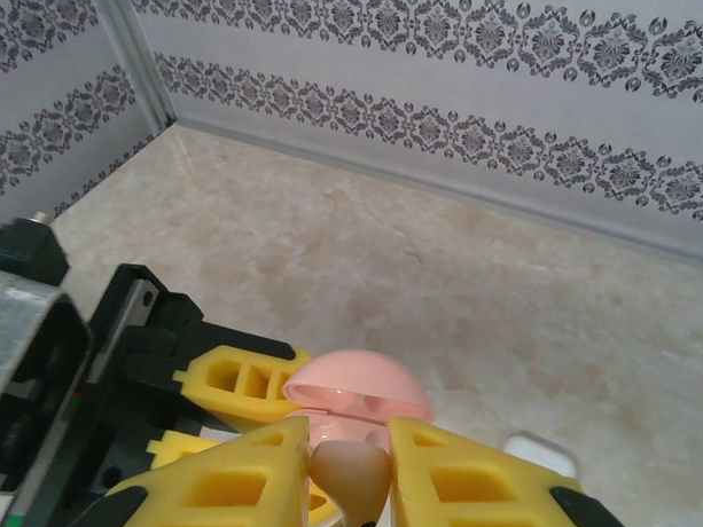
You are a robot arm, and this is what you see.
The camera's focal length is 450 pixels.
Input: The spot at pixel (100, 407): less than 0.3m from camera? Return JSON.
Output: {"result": true}
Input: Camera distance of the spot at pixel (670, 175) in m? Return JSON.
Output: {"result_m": 0.495}
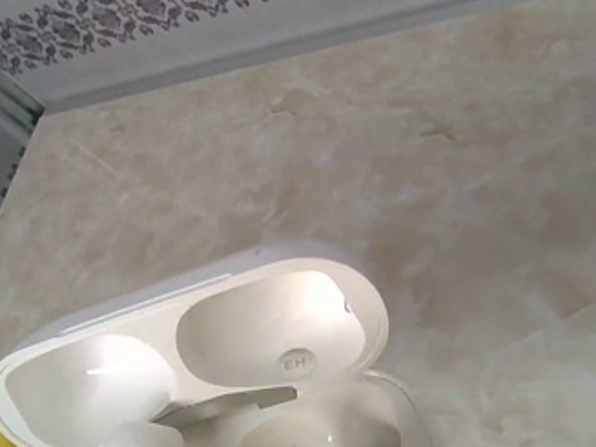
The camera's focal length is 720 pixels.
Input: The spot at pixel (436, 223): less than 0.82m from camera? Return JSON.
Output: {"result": true}
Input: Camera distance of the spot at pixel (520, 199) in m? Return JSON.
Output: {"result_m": 0.463}
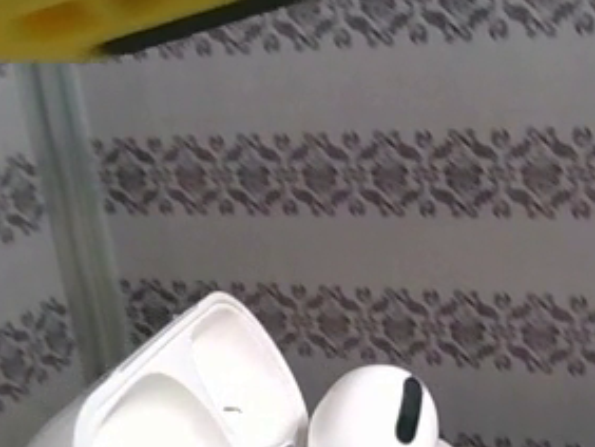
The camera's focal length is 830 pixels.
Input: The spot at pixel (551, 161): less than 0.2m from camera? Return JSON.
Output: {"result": false}
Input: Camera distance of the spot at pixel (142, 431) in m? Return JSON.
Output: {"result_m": 0.069}
